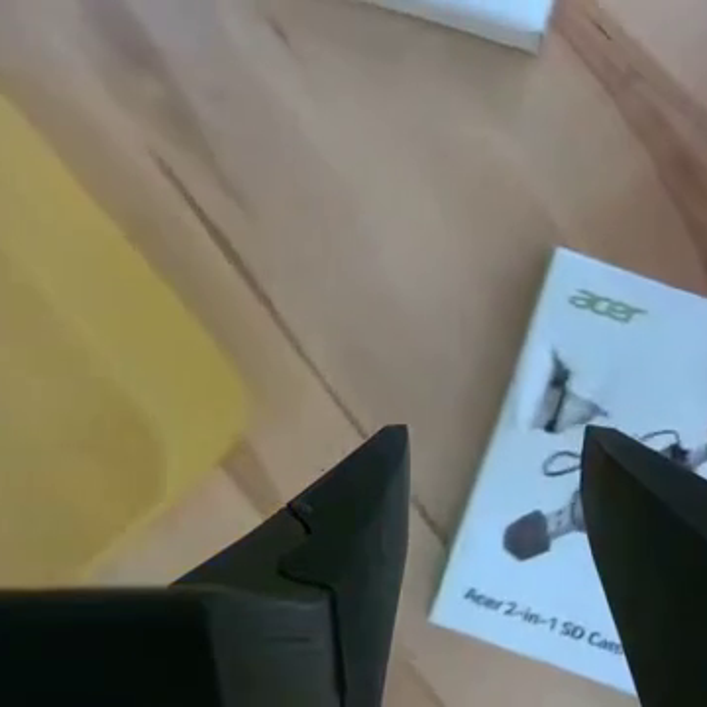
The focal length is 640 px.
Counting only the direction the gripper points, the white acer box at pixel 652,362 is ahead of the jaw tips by 7.2 centimeters.
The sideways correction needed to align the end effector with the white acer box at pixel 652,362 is 4.7 centimeters to the right.
